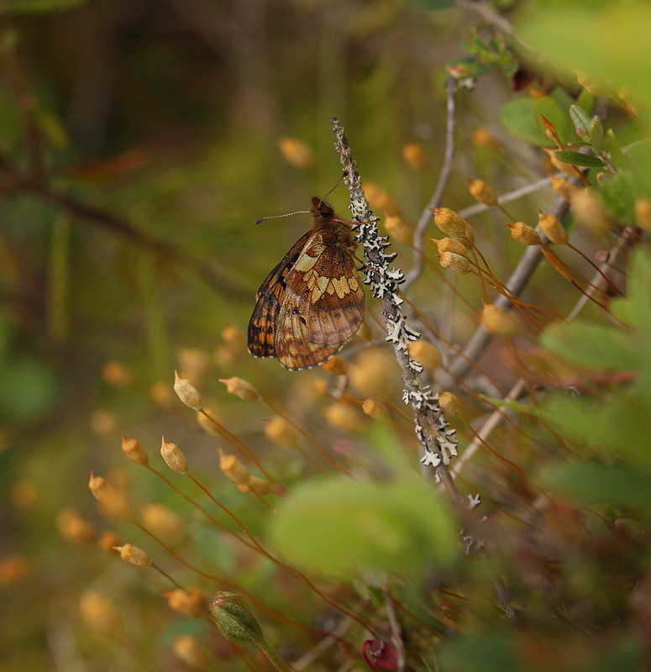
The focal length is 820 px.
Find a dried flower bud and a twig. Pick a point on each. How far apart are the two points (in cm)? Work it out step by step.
Dried flower bud: at (235, 619), depth ≈ 9.5 cm
Twig: at (399, 327), depth ≈ 9.7 cm
Difference in the image plane ≈ 3.9 cm
Depth difference = 9.7 − 9.5 = 0.2 cm
Straight-line distance = √(difference in the image plane² + depth difference²) = √(3.9² + 0.2²) = 3.9 cm
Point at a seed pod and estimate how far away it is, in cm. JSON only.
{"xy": [187, 601], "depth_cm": 10.3}
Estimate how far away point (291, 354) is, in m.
0.13
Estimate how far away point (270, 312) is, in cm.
14.0
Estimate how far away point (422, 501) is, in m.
0.07
